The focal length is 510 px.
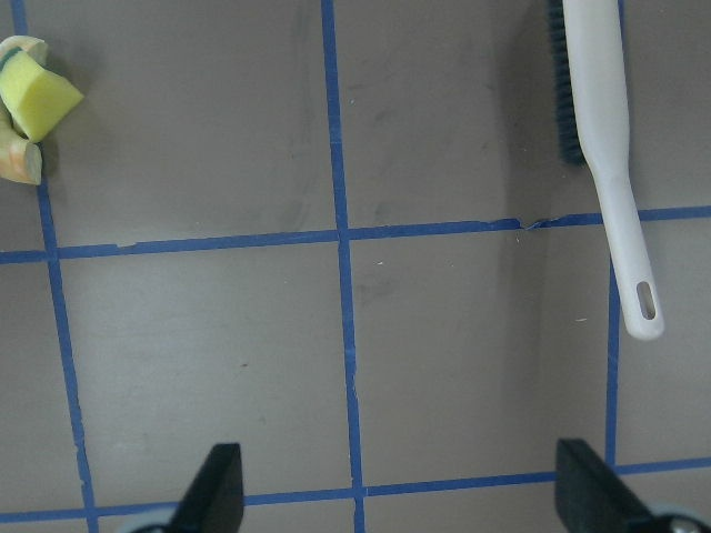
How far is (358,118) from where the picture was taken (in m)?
0.42

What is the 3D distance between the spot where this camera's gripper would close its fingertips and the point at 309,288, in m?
0.29

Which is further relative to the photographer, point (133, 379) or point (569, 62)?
point (133, 379)

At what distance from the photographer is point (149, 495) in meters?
0.47

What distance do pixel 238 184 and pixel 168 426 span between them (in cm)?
22.6

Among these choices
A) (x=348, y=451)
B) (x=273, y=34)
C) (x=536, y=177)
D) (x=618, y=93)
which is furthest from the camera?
(x=348, y=451)

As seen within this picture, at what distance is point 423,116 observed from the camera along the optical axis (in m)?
0.43

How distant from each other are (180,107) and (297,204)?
0.400 ft

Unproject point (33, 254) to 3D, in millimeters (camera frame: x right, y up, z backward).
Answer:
(-276, 7, -431)

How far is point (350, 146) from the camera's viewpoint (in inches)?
16.82

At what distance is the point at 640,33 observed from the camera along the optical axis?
422mm

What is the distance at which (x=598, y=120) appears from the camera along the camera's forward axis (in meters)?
0.38

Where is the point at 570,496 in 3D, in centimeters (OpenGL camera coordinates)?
(5.5, -6.2, -13.6)

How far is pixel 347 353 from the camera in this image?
0.46m

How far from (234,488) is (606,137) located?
360mm

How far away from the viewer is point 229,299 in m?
0.44

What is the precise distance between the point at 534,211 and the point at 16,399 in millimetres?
483

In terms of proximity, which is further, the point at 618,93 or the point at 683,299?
the point at 683,299

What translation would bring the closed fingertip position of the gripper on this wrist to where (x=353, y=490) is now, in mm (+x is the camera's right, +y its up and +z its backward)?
(-18, -151, -318)

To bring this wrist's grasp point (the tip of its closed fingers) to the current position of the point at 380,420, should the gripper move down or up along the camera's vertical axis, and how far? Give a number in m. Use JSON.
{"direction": "down", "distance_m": 0.083}

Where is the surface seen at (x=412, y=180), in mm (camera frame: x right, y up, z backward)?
(43, 70, -434)

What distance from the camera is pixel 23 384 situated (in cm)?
44.8

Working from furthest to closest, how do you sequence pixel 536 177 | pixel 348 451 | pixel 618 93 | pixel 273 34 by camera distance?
pixel 348 451 → pixel 536 177 → pixel 273 34 → pixel 618 93

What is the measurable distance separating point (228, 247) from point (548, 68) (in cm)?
30.6

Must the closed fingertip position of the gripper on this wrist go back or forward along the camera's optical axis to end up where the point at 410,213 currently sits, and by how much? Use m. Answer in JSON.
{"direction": "forward", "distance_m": 0.279}

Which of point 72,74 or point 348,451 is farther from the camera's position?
point 348,451

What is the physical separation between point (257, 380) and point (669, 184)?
1.308 ft
